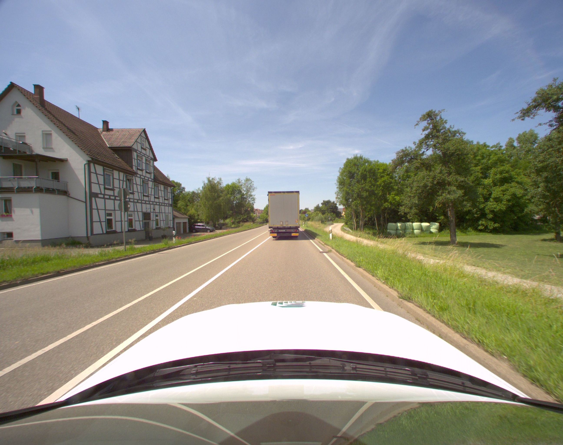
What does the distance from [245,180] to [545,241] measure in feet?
216

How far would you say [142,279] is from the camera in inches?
230

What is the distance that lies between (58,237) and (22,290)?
18.4 meters

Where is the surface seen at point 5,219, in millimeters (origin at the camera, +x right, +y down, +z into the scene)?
(-21856, -143, 16422)

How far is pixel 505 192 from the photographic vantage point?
35.8 meters

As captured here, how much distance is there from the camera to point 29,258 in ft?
24.8

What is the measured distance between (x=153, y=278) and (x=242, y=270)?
2.50 meters

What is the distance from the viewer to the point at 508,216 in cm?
3654

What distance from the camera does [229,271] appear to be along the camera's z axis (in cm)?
667

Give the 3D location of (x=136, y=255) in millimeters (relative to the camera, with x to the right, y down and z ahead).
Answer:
(-7011, 1586, 9907)

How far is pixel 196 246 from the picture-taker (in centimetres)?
1450

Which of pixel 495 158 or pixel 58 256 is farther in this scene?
pixel 495 158

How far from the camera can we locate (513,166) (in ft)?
142

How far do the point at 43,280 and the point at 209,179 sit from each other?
47606 millimetres

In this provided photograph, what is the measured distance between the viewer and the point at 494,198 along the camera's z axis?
36.9 meters

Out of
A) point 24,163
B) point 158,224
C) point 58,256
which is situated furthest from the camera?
point 158,224

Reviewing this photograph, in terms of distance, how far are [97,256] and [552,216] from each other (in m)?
25.4

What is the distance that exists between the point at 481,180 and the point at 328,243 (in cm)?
4257

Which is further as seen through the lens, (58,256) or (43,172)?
(43,172)

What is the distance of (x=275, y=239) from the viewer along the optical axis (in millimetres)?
18781

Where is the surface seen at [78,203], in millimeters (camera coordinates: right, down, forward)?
(-18601, -1533, 18961)

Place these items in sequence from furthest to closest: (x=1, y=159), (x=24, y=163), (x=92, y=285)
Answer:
(x=24, y=163) → (x=1, y=159) → (x=92, y=285)

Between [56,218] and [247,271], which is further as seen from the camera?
[56,218]
